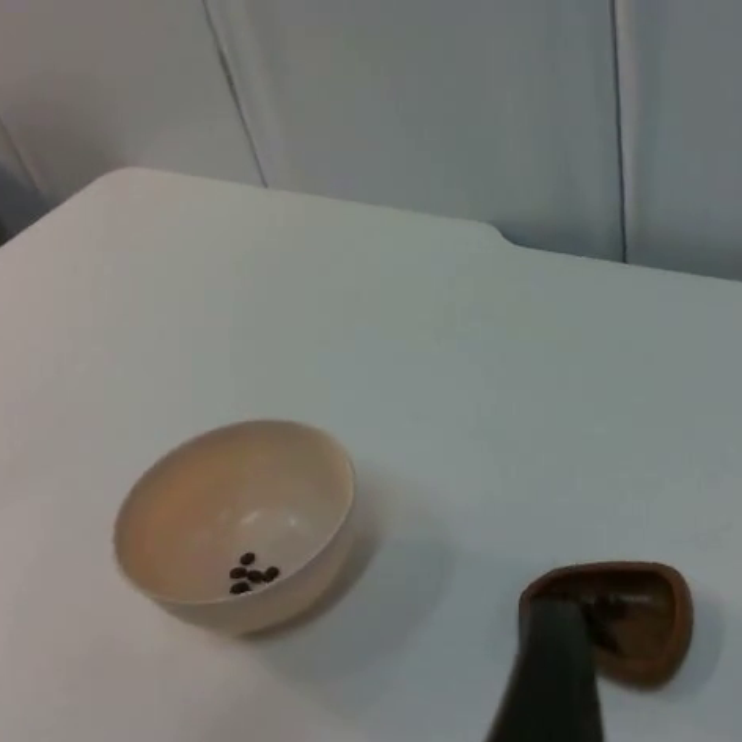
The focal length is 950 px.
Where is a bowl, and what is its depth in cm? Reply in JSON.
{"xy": [238, 521], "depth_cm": 63.7}
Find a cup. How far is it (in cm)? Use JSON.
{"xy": [645, 621], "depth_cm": 53.9}
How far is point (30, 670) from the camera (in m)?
0.58
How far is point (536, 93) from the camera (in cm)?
78.1
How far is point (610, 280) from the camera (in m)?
0.81
